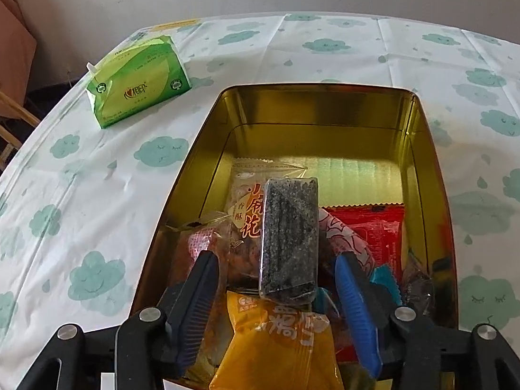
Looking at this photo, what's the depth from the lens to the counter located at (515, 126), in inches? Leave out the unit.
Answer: 10
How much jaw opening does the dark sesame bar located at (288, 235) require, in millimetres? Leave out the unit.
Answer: 27
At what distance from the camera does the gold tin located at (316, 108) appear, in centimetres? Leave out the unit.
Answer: 26
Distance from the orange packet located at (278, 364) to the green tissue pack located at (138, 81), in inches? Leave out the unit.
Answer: 13
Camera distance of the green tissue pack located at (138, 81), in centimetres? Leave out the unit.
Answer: 32
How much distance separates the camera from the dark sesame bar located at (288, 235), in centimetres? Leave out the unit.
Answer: 14
